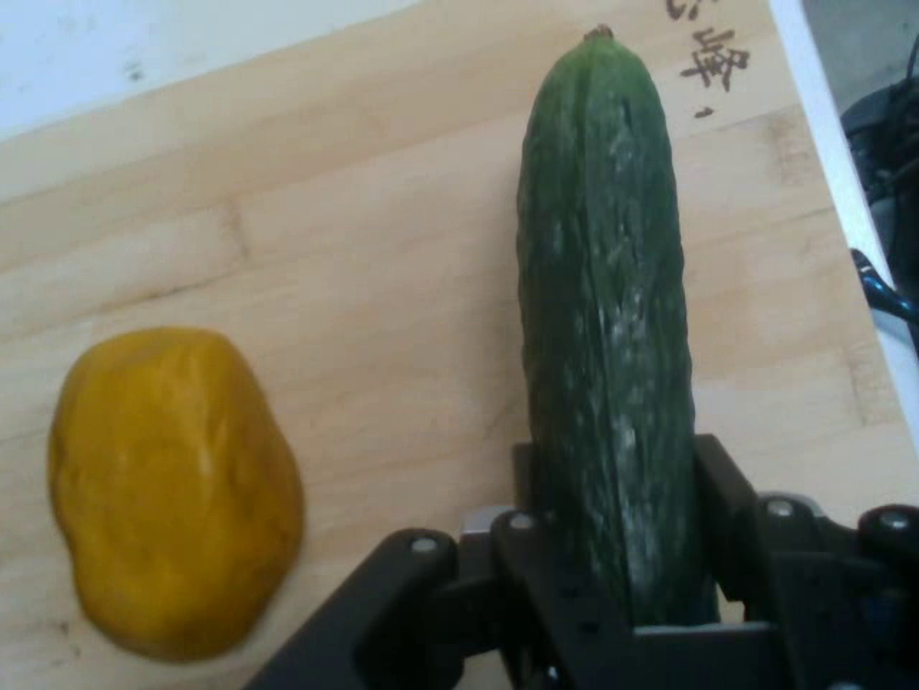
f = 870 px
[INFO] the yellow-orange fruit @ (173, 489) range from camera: 224 mm
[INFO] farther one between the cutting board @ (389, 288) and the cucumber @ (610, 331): the cutting board
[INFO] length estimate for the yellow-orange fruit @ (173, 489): 91 mm
